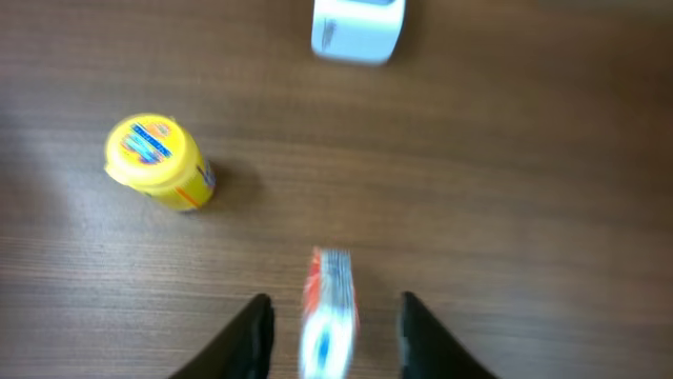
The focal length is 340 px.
what is distance of the point at (139, 112) to the camera -> 33.8 centimetres
Looking at this photo, what's the depth of the point at (167, 141)? -> 23.8 centimetres
Please tell me the depth of the point at (553, 52) as seen from the camera. -> 42.5 centimetres
Let me know the depth of the point at (557, 303). -> 34.3 centimetres
